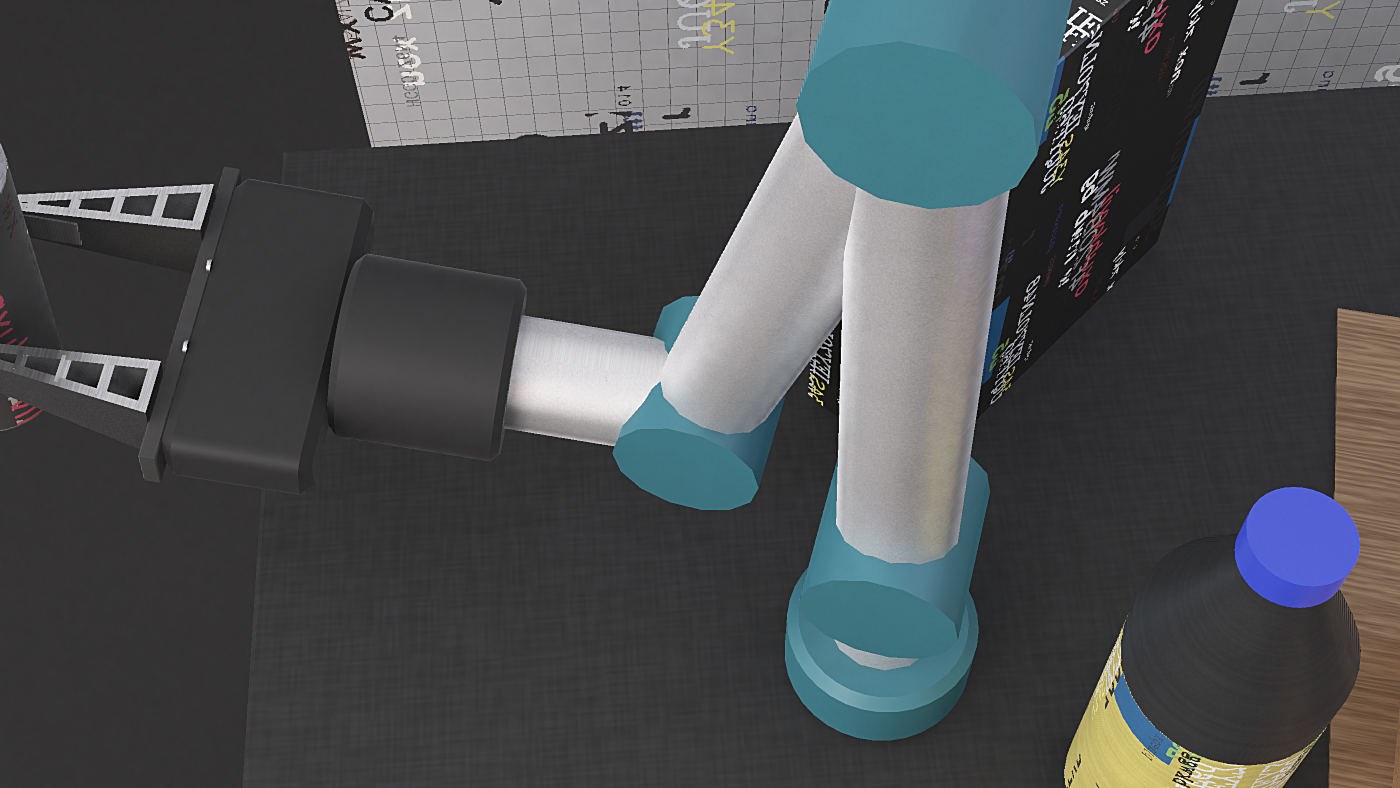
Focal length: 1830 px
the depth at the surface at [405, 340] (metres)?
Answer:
0.619 meters
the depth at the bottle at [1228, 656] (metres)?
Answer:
0.516 meters
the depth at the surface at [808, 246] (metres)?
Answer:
0.482 meters
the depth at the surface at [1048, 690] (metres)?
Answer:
0.688 meters
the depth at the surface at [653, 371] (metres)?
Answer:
0.639 meters
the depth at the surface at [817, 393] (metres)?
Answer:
0.751 meters
